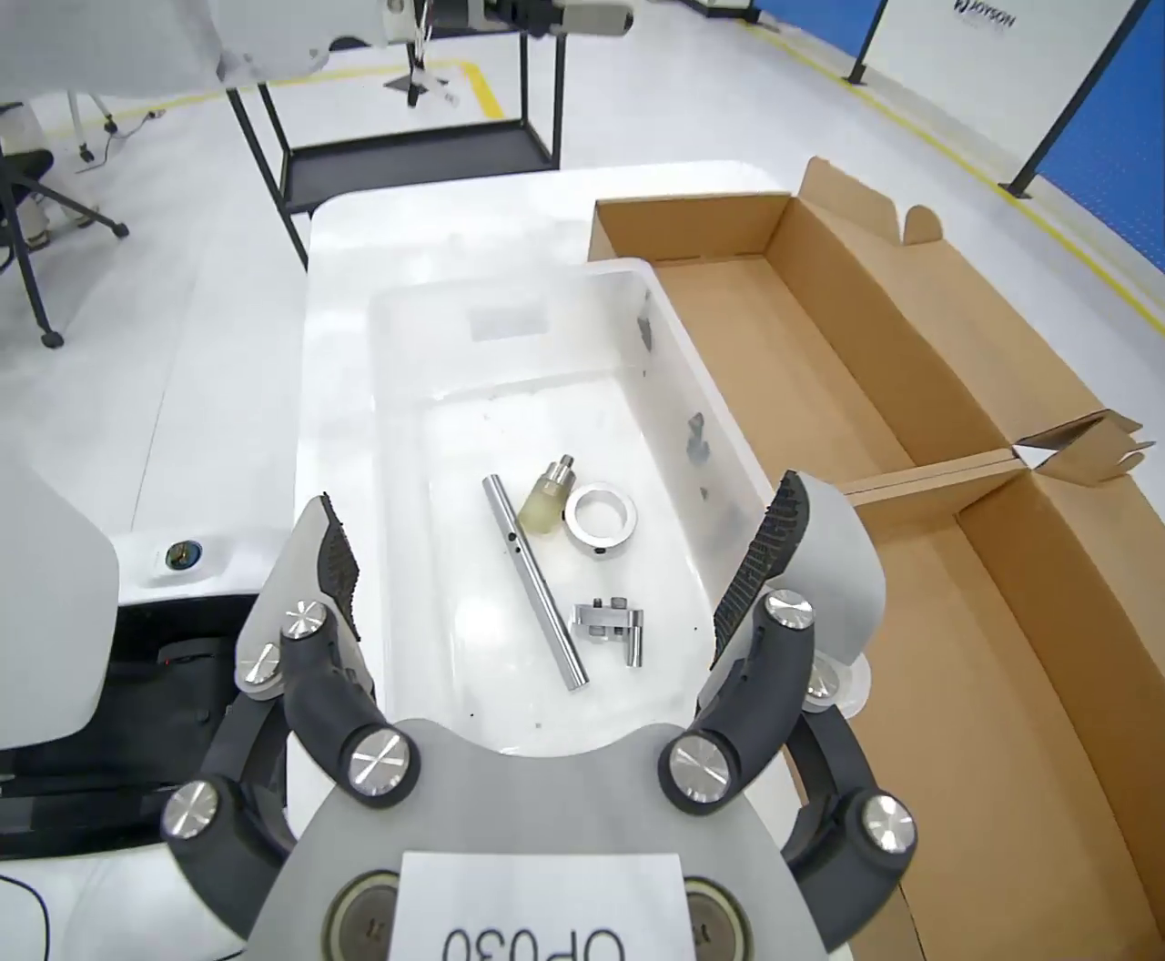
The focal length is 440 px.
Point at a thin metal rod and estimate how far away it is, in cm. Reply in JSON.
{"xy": [520, 551], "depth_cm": 29.7}
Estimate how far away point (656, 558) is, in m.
0.30
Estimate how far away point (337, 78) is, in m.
2.33
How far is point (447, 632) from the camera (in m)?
0.28
